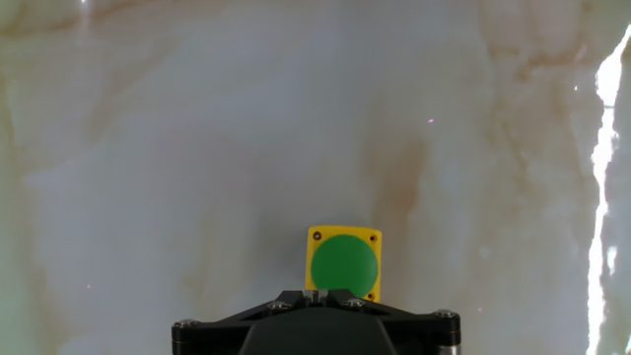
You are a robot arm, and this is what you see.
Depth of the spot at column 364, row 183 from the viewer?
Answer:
about 48 centimeters
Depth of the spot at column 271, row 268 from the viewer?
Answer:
about 48 centimeters
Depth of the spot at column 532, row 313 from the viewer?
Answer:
about 48 centimeters
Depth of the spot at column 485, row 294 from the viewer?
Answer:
about 48 centimeters
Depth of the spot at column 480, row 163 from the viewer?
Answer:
about 49 centimeters
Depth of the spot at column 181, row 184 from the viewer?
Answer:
about 48 centimeters
